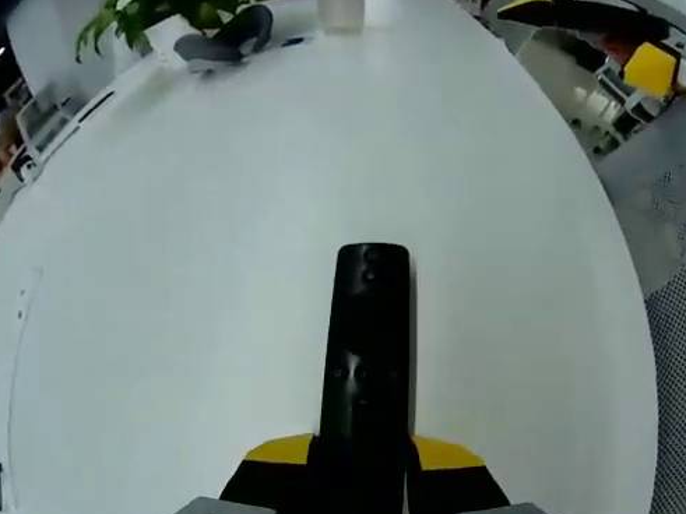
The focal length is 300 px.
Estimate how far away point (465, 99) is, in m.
0.252
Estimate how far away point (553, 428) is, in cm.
12.5
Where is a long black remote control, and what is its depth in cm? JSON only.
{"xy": [362, 436], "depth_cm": 10.4}
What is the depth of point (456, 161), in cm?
20.7
